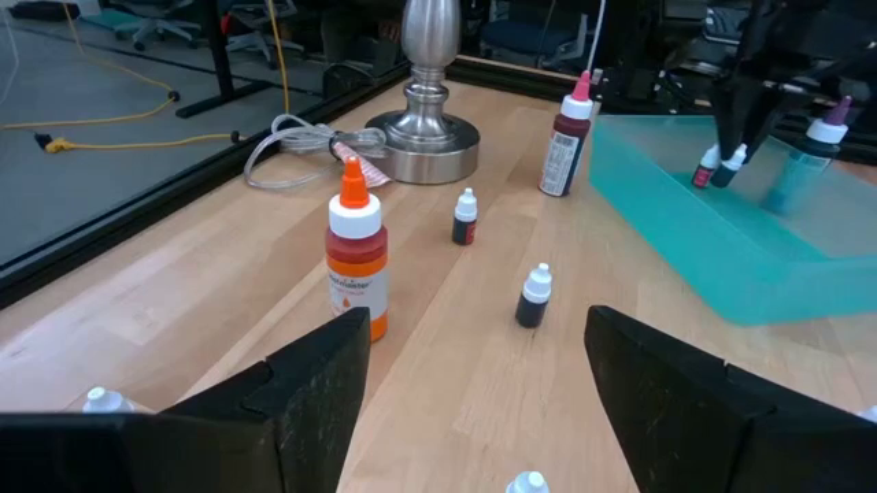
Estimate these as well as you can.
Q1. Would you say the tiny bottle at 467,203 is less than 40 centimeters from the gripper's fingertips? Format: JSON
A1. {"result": true}

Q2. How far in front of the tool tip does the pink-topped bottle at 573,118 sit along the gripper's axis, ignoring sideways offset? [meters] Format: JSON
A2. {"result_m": 0.327}

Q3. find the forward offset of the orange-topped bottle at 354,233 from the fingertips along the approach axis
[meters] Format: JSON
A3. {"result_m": 0.125}

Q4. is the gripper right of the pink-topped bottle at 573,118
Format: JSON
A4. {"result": false}

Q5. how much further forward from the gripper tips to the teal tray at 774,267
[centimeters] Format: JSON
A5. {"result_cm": 17.2}

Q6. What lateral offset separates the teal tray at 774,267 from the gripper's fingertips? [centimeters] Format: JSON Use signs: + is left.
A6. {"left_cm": -20.8}

